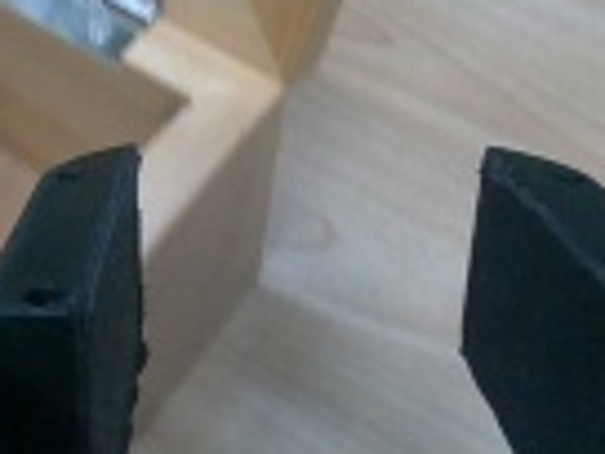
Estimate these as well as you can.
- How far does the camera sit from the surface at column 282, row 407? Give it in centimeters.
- In this image, the depth of the surface at column 282, row 407 is roughly 21.4 centimeters.
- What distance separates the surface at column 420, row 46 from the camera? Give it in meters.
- The estimated depth of the surface at column 420, row 46 from the camera is 0.269 meters.
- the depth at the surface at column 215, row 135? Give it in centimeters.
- The z-distance from the camera to the surface at column 215, row 135 is 15.9 centimeters.
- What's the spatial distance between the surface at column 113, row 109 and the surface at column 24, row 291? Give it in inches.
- Measured in 3D, the distance from the surface at column 113, row 109 to the surface at column 24, row 291 is 4.4 inches.
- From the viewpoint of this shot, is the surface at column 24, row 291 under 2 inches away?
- No
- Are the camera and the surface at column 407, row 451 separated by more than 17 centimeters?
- Yes
